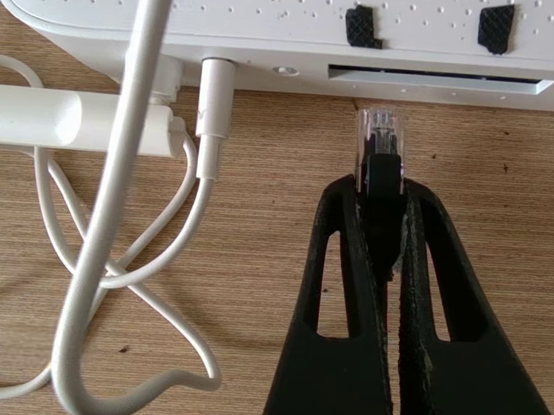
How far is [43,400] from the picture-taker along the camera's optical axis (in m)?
0.151

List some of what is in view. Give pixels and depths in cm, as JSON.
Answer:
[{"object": "router", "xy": [424, 7], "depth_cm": 10.7}]

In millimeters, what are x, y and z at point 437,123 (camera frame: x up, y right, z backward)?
(26, 49, -142)

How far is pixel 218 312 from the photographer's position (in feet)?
0.479

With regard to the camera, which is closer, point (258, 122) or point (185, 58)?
point (185, 58)

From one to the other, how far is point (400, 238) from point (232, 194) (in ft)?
0.184

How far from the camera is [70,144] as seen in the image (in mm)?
129

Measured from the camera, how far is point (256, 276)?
0.477 ft

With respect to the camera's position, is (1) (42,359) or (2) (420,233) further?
(1) (42,359)

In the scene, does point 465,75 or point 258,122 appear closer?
point 465,75

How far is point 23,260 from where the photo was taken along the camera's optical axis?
15.4 centimetres

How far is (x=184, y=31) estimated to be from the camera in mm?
115

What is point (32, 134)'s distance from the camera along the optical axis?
12.8 cm

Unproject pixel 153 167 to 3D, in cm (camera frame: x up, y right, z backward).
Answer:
(1.2, -3.7, -15.1)

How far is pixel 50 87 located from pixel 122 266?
0.061 meters

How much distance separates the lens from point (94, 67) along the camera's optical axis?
0.471 ft

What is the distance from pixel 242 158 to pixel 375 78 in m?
0.047

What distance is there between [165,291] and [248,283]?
0.025 metres
